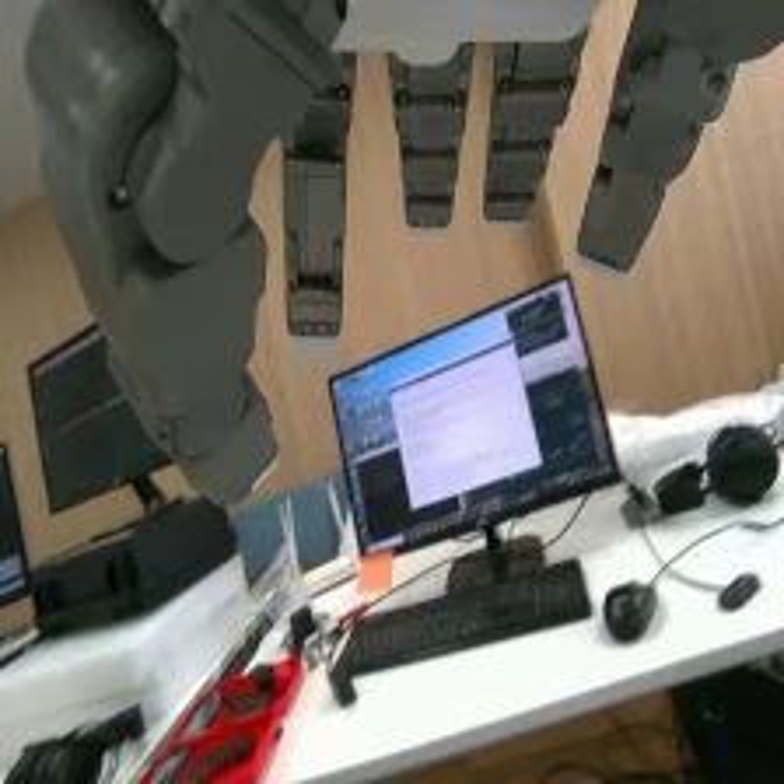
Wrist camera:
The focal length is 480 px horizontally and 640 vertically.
The object referred to as the monitor at column 495, row 414 is roughly 52.4cm long.
The camera depth at the keyboard at column 547, row 596 is 76.8cm.
The monitor at column 495, row 414 lies at roughly 95.2cm from the camera.
